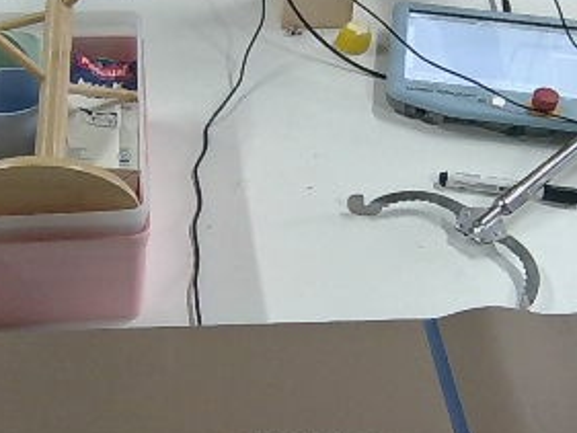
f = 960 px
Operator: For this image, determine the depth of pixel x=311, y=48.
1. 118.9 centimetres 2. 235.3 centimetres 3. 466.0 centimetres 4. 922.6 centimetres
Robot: 1.
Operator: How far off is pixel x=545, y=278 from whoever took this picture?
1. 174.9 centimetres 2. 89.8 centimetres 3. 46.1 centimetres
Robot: 2.
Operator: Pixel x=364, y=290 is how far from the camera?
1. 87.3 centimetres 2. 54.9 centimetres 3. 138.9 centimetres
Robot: 1.
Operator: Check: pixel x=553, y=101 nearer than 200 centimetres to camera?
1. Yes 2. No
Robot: 1.
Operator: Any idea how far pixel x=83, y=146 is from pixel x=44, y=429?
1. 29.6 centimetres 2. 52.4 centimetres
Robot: 1.
